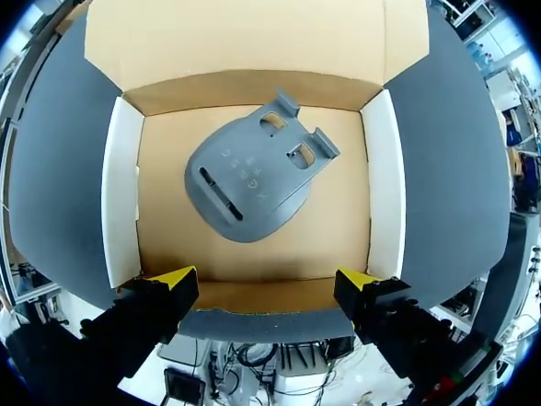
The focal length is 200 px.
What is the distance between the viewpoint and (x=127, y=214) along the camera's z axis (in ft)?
0.41

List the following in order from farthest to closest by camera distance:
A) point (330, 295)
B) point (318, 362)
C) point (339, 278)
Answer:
1. point (318, 362)
2. point (330, 295)
3. point (339, 278)

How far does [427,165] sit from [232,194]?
0.18 meters

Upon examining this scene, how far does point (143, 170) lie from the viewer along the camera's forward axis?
130 mm

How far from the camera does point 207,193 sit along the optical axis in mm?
116

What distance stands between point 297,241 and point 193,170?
0.09 m

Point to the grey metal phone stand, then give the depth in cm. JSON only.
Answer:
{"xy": [255, 173], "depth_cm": 11.6}

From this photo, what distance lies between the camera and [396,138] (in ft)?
0.33

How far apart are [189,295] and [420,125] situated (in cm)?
24.2

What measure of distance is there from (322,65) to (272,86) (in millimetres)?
36

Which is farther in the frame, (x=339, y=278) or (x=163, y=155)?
(x=163, y=155)

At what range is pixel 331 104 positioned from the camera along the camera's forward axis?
0.433ft

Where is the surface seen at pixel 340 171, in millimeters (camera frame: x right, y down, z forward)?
(53, -23, 137)

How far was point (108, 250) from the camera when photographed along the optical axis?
10.1 cm

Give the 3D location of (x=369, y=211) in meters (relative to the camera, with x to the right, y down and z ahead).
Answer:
(0.077, 0.007, 0.138)

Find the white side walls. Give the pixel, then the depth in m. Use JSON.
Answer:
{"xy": [121, 196], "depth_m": 0.119}

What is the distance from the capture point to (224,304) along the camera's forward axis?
10.9 cm

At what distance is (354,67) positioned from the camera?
9.3 centimetres

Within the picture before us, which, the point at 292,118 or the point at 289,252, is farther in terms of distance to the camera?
the point at 289,252
